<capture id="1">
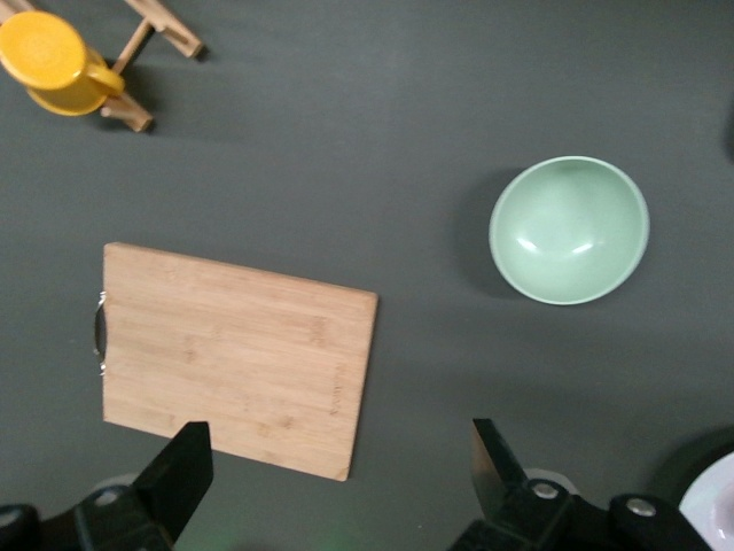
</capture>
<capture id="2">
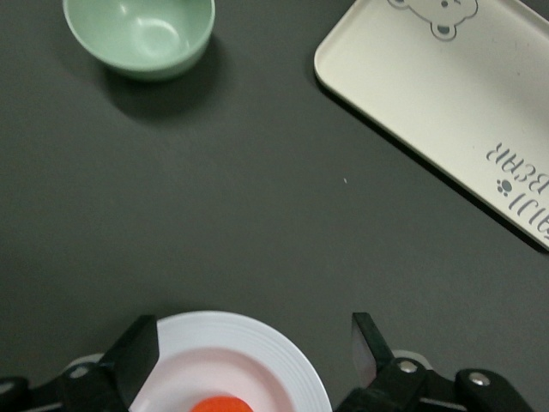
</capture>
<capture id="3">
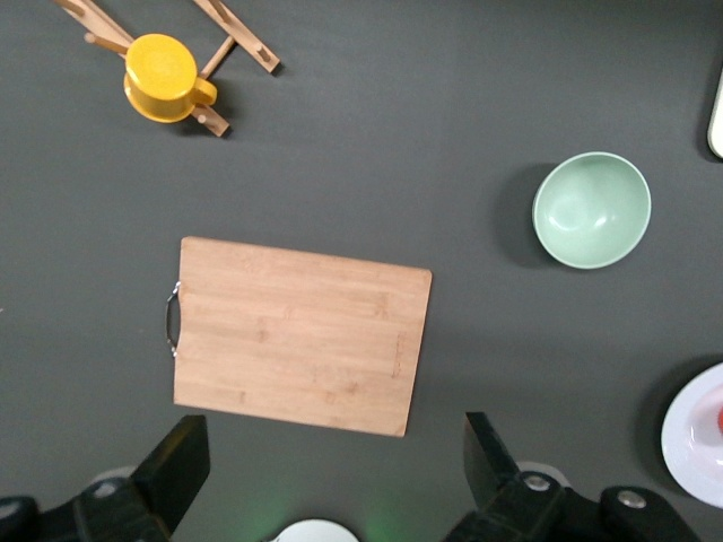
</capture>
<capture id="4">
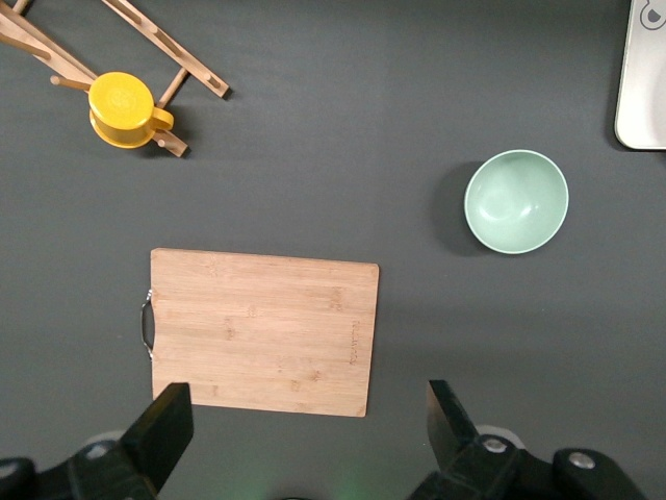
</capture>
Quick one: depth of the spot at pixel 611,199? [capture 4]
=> 57.3 cm
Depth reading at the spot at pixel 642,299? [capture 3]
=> 58.0 cm
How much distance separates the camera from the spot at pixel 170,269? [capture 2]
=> 31.9 cm
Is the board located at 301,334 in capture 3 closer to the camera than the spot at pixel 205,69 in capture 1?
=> no
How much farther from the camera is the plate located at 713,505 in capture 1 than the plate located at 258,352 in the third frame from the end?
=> 18.4 cm
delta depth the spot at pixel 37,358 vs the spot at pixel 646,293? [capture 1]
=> 13.9 cm
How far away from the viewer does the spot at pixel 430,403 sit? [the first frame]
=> 51.3 cm
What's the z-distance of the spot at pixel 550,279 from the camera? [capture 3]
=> 57.8 cm
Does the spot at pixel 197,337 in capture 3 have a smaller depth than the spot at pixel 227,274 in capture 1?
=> no
